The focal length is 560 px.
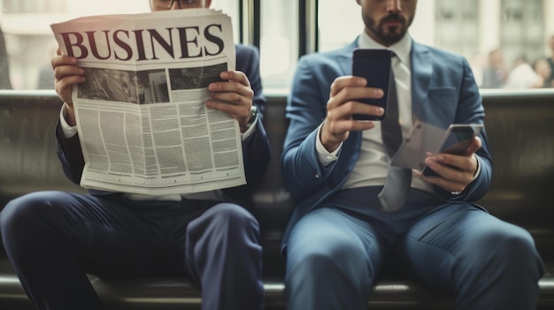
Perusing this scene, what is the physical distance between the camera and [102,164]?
152 cm

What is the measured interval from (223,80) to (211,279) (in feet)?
1.65

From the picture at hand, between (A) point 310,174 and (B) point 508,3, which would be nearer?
(A) point 310,174

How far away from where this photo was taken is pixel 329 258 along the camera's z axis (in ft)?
4.01

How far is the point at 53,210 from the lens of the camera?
52.6 inches

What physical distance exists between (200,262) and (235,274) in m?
0.13

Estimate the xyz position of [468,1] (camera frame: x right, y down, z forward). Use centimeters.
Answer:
(110, -89, 324)

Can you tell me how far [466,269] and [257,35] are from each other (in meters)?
2.00

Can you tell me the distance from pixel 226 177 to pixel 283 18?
169 centimetres

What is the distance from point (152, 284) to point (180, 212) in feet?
0.79

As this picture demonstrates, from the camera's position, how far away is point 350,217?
1.58m

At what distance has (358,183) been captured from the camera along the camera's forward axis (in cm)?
168

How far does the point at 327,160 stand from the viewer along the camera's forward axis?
151 centimetres

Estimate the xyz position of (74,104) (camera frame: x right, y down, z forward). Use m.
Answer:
(-0.53, -0.13, 1.48)

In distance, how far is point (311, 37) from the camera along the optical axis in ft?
9.67

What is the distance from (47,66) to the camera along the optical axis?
2828 millimetres

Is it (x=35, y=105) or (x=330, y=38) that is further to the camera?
(x=330, y=38)

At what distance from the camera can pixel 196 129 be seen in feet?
4.79

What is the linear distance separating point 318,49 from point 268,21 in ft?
1.00

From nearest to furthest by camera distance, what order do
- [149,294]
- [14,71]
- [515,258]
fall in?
1. [515,258]
2. [149,294]
3. [14,71]

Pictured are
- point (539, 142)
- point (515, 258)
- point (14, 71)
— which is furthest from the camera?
point (14, 71)

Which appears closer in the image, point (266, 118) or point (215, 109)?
point (215, 109)

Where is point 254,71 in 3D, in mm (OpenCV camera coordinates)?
(-74, -274, 1859)
